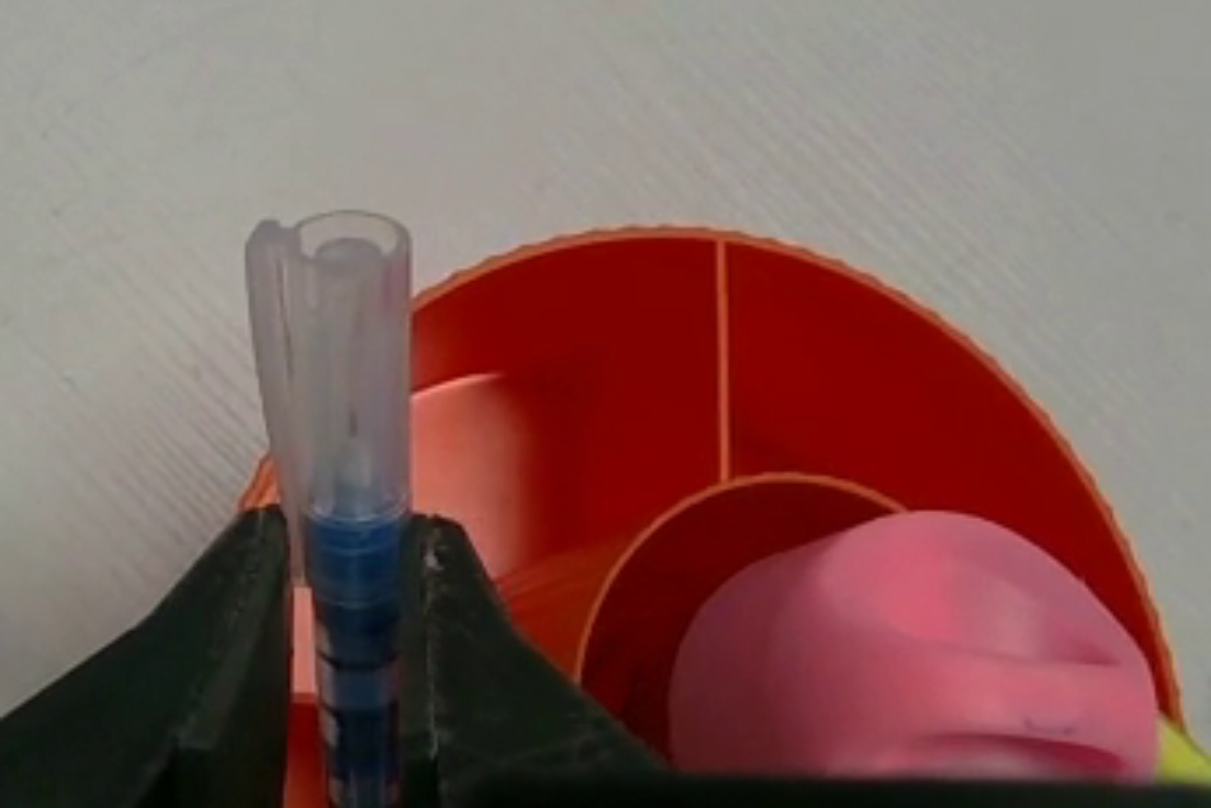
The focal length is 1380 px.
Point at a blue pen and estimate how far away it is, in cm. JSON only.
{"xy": [330, 281], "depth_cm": 13.0}
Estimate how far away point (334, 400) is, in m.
0.133
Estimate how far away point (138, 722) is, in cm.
8.9
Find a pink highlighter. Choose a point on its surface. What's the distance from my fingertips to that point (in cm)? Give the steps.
Where the fingertips would meet: pixel (350, 546), depth ≈ 14.9 cm
Pink highlighter: pixel (911, 641), depth ≈ 13.2 cm
Ahead = object depth - fingertip depth = 13.2 - 14.9 = -1.7 cm
Right of the fingertips ≈ 5.4 cm
Down from the fingertips ≈ 0.7 cm
Straight-line distance = √(ahead² + right² + down²) = √((-1.7)² + 5.4² + 0.7²) = 5.7 cm
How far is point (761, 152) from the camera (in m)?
0.327
